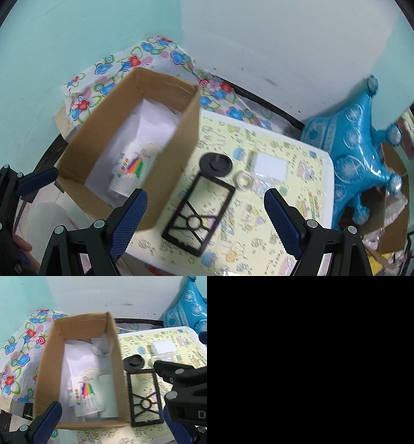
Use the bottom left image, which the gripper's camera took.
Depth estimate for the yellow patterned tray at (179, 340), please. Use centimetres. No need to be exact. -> 40
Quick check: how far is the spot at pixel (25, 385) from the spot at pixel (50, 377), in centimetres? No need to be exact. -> 37
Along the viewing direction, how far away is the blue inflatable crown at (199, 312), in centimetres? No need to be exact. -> 39
